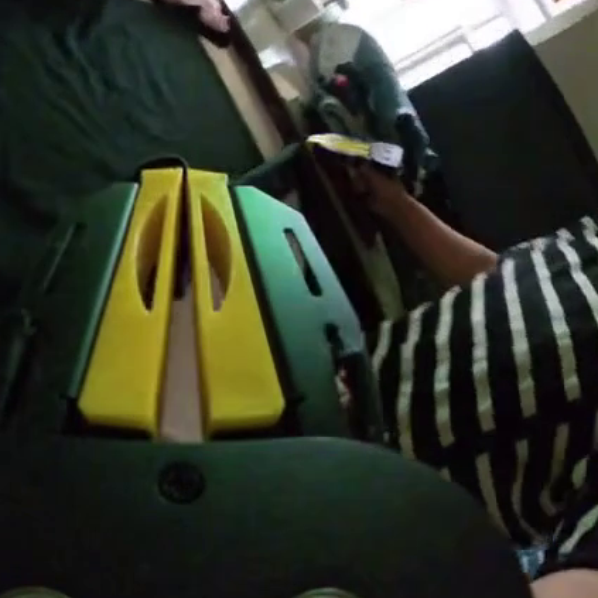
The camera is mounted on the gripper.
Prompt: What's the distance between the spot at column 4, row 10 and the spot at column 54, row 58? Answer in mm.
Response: 93 mm

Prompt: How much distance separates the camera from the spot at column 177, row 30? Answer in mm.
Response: 642 mm

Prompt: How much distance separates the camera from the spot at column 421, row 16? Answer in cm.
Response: 329.3 cm

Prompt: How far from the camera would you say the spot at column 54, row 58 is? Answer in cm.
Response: 36.5 cm

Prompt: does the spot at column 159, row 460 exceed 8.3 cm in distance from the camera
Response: nope

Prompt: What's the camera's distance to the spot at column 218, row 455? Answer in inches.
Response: 2.3 in

